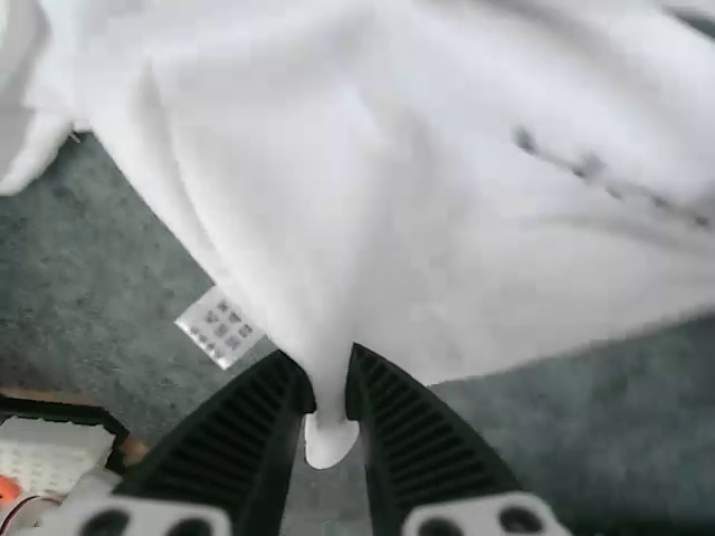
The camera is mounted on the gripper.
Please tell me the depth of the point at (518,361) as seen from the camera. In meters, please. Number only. 0.174
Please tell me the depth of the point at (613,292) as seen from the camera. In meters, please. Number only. 0.146
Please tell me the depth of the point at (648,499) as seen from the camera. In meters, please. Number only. 0.209
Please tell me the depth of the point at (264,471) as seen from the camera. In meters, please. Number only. 0.088
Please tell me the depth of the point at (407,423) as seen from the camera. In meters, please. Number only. 0.100
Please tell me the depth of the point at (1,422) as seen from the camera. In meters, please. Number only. 0.238
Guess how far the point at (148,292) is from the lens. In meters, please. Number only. 0.184
